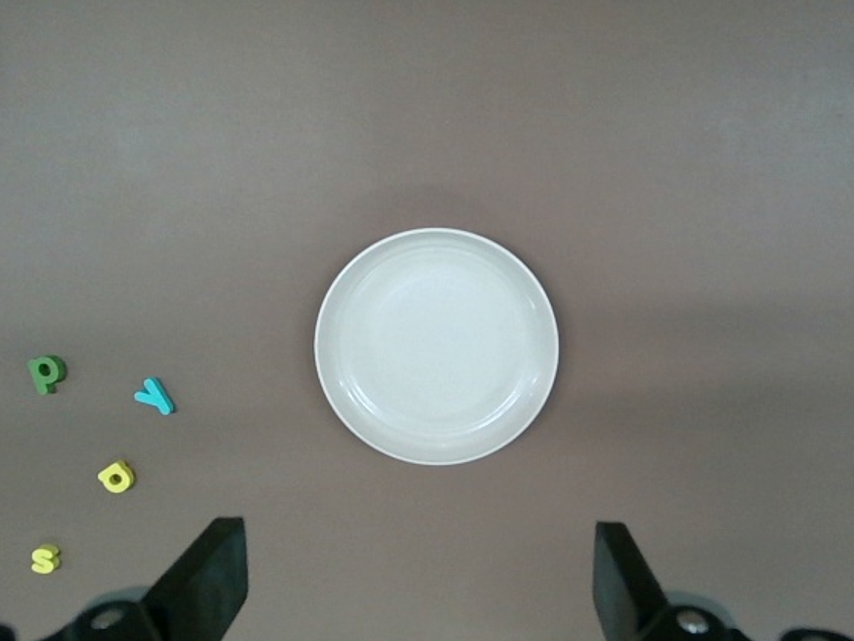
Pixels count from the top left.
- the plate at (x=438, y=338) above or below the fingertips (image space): above
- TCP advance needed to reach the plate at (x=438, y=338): 34cm
